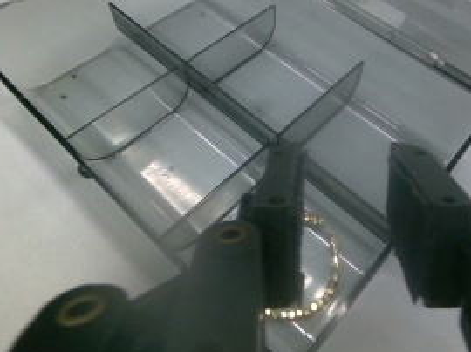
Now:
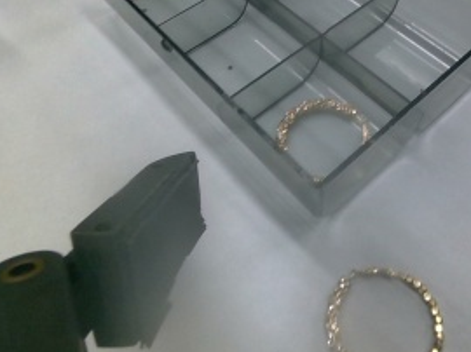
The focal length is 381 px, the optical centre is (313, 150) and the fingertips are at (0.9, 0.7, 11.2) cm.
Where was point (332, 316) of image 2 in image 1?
out of view
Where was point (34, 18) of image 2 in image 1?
out of view
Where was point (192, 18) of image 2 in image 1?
[126, 111]
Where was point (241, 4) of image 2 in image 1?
[182, 88]
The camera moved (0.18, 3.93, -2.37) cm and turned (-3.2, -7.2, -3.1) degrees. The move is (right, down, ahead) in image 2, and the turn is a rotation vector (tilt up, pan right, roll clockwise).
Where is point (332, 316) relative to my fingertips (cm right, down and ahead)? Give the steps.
In image 1: out of view, so can't triangulate
Depth by eye ≈ 14.1 cm
Right of the camera = (x − centre x) × depth / focal length = (332 − 313) × 14.1 / 381 = 0.7 cm
Down from the camera = (y − centre y) × depth / focal length = (316 − 150) × 14.1 / 381 = 6.1 cm
From the fingertips = (right, down, depth) − fingertips = (0.7, 6.1, 14.1) − (0.9, 0.7, 11.2) = (-0.2, 5.4, 2.9) cm
Between the fingers? no
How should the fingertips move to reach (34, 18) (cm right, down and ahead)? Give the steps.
In image 1: out of view, so can't triangulate
Depth by eye ≈ 22.2 cm
Right of the camera ≈ -16.5 cm
Down from the camera ≈ -7.8 cm
From the fingertips = (right, down, depth) − fingertips = (-16.5, -7.8, 22.2) − (0.9, 0.7, 11.2) = (-17.4, -8.5, 11.0) cm
Between the fingers? no
